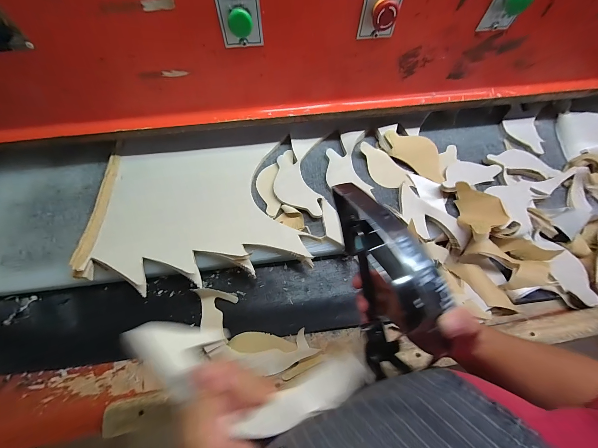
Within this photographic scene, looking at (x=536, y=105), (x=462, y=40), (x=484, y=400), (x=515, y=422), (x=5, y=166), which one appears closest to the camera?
(x=515, y=422)

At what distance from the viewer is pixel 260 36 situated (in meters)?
0.388

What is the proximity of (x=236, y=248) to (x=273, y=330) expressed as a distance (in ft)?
0.549

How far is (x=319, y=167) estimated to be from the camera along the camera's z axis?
57.0cm

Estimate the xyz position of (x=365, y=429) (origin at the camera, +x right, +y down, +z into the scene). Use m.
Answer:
(0.053, 0.165, 0.200)

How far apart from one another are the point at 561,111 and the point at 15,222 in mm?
1229

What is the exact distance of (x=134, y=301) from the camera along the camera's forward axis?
1.548ft

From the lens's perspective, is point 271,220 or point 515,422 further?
point 271,220

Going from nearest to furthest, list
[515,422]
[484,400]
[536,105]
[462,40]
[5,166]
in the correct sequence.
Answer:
[515,422], [484,400], [462,40], [5,166], [536,105]

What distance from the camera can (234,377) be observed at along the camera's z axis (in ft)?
0.821

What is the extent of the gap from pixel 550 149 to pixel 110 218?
99.0 cm

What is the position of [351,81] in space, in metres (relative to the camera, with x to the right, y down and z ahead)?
(0.109, -0.294, 0.517)

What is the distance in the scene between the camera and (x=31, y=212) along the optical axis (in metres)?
0.501

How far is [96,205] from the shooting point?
0.483m

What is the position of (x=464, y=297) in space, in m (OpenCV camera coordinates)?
(0.306, 0.135, 0.462)

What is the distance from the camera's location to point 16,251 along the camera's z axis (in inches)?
18.50

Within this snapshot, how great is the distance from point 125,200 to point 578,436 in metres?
0.658

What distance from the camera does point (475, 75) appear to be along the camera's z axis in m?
0.509

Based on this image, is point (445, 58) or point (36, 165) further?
point (36, 165)

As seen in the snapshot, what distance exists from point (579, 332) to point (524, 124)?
0.494m

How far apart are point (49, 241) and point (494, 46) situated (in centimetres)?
90.3

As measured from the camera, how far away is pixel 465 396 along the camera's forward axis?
0.196 metres
